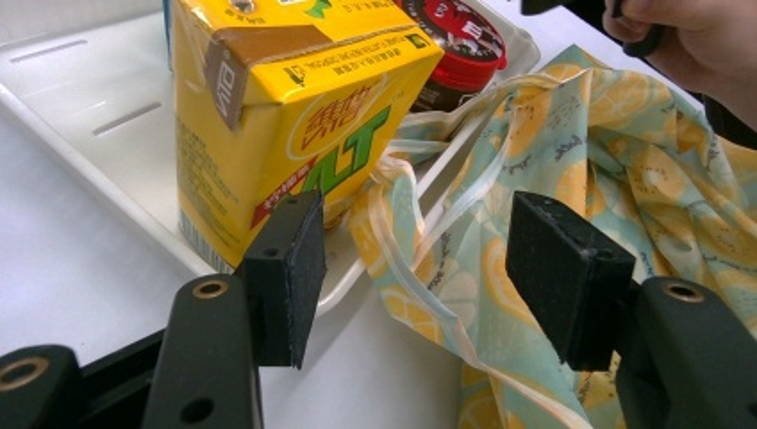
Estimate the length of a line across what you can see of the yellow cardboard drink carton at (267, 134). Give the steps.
Actual size ≈ 7.3 cm
Edge pixels: (175, 134), (393, 134)
Apparent size = 393 - 175 = 218 px
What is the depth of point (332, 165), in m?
0.135
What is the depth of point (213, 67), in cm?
9.1
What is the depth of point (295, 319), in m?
0.075
